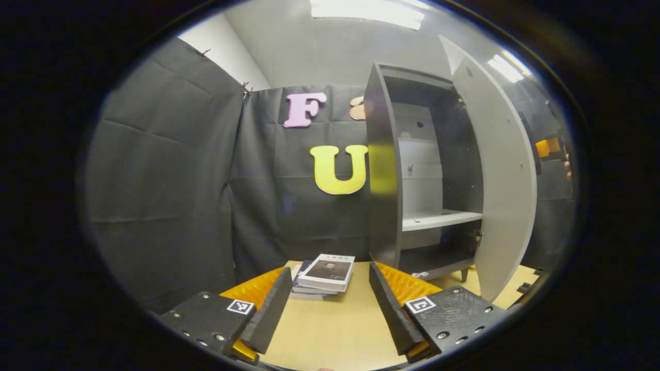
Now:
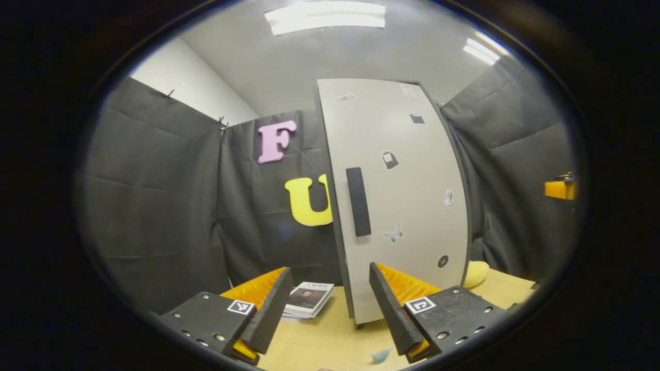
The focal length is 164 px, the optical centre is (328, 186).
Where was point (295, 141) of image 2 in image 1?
[324, 112]
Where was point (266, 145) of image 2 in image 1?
[293, 111]
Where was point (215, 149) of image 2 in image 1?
[237, 110]
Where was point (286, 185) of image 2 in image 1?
[312, 151]
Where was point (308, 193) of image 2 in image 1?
[333, 161]
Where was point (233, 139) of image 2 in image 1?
[258, 102]
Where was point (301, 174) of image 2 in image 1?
[328, 142]
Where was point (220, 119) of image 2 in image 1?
[245, 84]
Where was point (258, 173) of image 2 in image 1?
[281, 137]
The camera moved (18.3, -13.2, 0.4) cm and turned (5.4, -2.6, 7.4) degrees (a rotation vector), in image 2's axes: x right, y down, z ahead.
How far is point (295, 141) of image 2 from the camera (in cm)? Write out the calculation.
In image 1: (324, 112)
Lens distortion: too large to triangulate
Estimated depth: about 109.8 cm
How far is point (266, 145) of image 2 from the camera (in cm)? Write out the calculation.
In image 1: (293, 111)
Lens distortion: too large to triangulate
Estimated depth: about 109.7 cm
